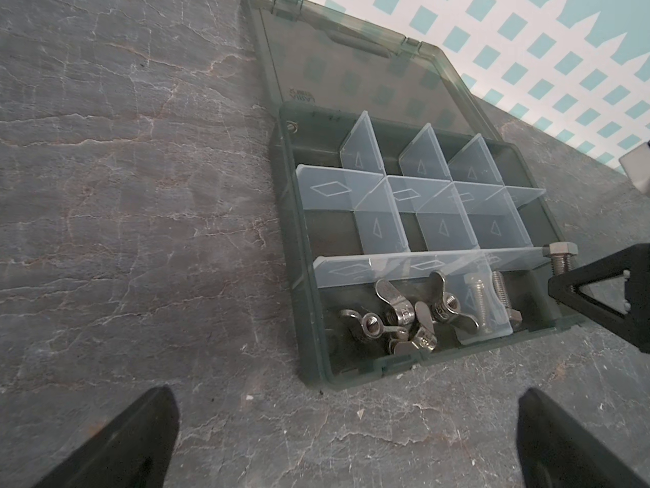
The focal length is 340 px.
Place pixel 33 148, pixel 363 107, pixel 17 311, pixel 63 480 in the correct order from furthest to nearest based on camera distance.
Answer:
pixel 363 107 > pixel 33 148 > pixel 17 311 > pixel 63 480

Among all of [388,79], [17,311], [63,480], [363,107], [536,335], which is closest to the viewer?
[63,480]

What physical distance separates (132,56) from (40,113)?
3.38 inches

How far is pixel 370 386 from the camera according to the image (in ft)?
0.837

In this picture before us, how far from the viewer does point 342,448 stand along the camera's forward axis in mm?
231

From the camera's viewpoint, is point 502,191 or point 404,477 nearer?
point 404,477

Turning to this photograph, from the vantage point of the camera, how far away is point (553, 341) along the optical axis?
0.353 metres

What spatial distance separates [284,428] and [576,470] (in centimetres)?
18.2

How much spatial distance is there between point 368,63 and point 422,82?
0.292ft

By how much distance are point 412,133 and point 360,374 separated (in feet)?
0.721

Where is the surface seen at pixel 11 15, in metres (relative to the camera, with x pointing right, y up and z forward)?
(-0.235, 0.160, 0.257)

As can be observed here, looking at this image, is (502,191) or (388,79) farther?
(388,79)

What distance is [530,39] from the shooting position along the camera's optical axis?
47.4 centimetres

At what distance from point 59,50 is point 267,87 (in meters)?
0.159

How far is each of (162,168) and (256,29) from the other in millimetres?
196

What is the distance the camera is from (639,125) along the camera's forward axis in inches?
22.94

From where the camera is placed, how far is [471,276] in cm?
28.1

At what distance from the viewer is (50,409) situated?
0.605 ft

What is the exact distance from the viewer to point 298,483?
0.704 feet

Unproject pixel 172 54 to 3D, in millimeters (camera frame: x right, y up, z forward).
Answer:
(-136, 160, 303)

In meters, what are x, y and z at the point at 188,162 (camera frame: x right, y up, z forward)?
(-0.105, 0.060, 0.268)

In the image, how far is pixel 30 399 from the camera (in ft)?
0.600

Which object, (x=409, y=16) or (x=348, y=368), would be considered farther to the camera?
(x=409, y=16)
